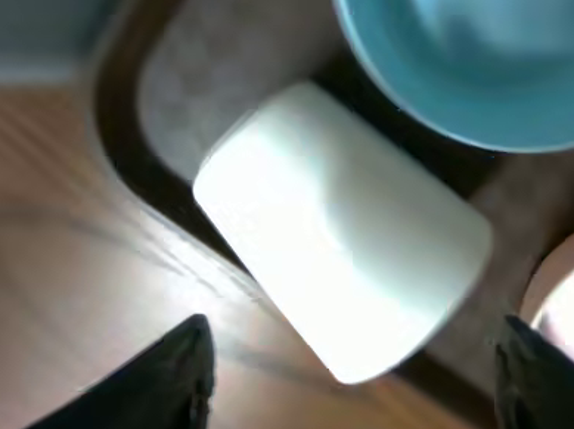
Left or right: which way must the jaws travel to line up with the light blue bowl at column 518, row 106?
right

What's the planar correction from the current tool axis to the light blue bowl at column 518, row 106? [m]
0.061 meters to the right and 0.024 meters up

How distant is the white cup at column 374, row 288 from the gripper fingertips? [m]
0.037 meters

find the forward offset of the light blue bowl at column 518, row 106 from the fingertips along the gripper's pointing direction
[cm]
9.8 centimeters

